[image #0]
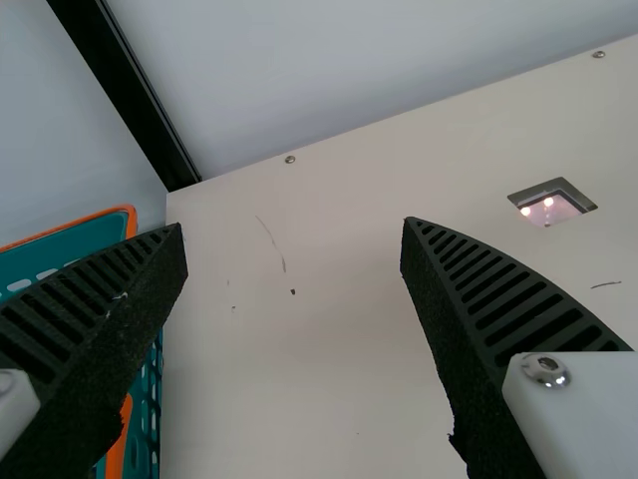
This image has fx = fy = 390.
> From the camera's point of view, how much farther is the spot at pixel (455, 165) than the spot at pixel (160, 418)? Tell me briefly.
My estimate is 130 millimetres.
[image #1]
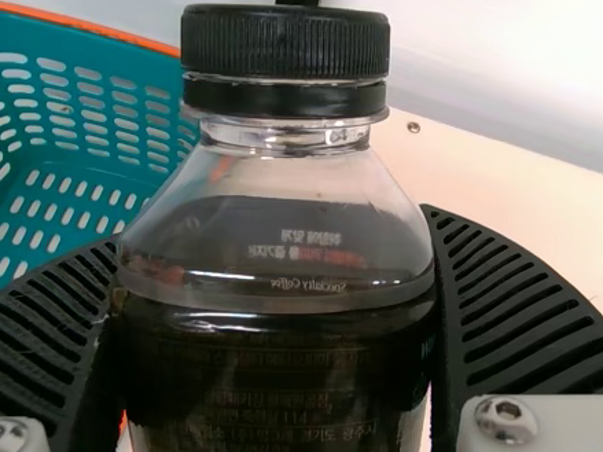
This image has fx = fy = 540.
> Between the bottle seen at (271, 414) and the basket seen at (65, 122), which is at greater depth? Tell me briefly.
The basket, by depth.
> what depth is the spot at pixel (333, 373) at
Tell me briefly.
I'd say 85 millimetres.
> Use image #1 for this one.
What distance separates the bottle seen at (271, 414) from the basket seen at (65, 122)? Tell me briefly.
Looks like 550 millimetres.
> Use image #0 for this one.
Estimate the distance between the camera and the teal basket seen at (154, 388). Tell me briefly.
Estimated at 323 millimetres.
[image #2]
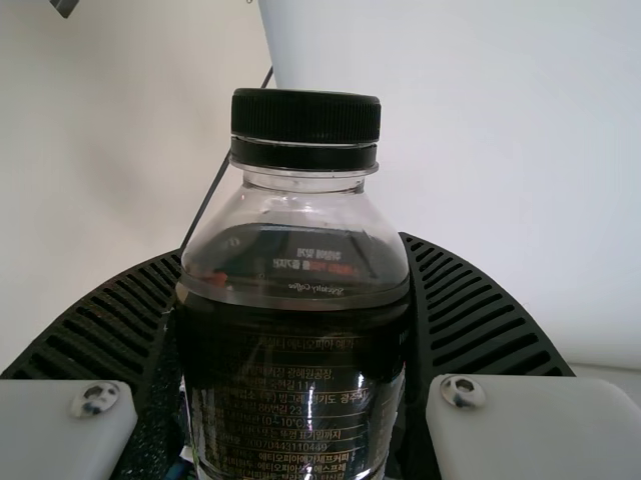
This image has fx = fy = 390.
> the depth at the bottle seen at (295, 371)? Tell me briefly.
It's 85 millimetres away.
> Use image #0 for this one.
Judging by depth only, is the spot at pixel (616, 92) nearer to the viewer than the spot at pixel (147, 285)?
no
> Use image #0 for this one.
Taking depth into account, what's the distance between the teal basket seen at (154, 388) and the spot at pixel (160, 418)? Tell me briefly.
That's roughly 25 millimetres.
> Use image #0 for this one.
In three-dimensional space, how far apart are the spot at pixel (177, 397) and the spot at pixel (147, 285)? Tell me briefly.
It's about 258 millimetres.
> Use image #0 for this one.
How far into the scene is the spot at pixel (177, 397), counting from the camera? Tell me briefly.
322 millimetres, roughly.
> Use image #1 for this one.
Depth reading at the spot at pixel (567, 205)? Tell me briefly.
It's 547 millimetres away.
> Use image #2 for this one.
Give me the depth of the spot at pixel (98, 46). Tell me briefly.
Maybe 349 millimetres.
